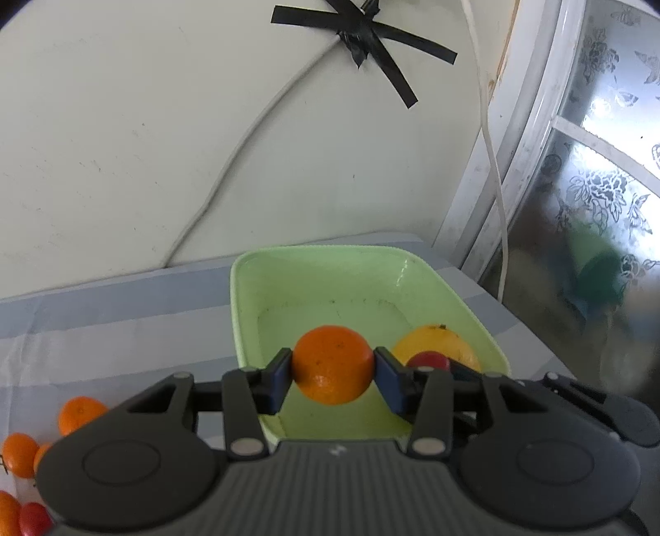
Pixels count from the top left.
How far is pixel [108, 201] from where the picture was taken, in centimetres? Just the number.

21.2

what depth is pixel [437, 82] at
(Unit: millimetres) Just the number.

300

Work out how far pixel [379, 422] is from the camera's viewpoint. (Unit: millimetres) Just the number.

191

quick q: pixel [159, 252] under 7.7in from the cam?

no

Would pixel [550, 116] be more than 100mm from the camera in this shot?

yes

